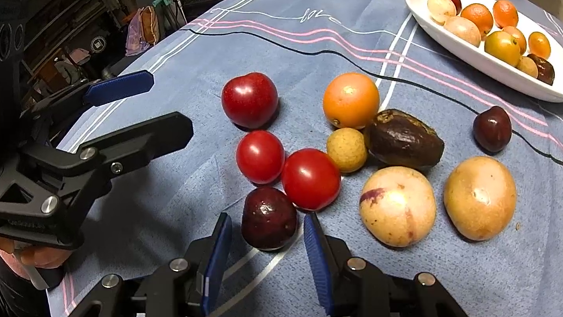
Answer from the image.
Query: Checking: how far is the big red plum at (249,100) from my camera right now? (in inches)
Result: About 6.3 in.
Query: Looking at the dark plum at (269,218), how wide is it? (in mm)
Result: About 28 mm.
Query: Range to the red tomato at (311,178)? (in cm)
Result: About 11.5 cm.
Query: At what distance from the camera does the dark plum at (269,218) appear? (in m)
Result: About 0.109 m.
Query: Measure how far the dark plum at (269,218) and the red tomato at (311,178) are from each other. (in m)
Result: About 0.028 m.
